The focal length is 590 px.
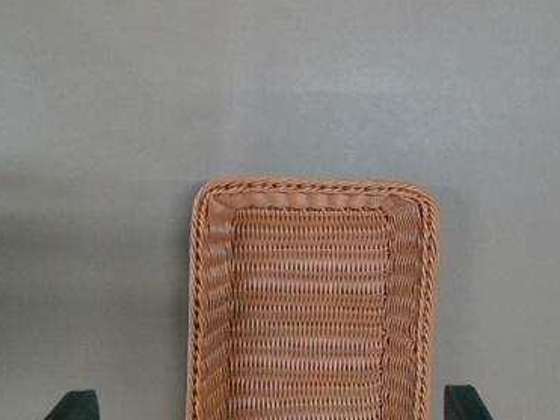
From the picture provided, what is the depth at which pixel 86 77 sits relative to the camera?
0.626m

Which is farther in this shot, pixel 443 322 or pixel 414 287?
pixel 443 322

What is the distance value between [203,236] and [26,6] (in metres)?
0.309

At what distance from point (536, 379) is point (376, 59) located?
401 millimetres

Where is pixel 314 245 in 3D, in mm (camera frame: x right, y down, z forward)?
(38, 38, 635)

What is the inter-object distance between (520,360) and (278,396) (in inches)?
10.77

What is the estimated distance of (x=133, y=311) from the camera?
64.9 centimetres

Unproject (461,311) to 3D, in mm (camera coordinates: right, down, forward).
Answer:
(202, 113, 644)

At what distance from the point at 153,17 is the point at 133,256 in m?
0.256

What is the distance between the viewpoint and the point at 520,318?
0.644 meters

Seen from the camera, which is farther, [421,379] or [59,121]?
[59,121]

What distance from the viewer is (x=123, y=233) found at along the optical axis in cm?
64.1

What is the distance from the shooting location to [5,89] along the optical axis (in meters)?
0.628

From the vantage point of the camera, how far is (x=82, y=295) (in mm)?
648

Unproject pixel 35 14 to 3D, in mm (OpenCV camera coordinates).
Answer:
(-258, -207, 620)

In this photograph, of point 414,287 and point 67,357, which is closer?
point 414,287

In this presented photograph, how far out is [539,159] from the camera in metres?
0.628

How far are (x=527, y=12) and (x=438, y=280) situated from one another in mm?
309

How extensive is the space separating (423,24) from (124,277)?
0.423m

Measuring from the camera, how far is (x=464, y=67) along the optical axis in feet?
2.034

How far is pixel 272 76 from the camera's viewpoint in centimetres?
62.3
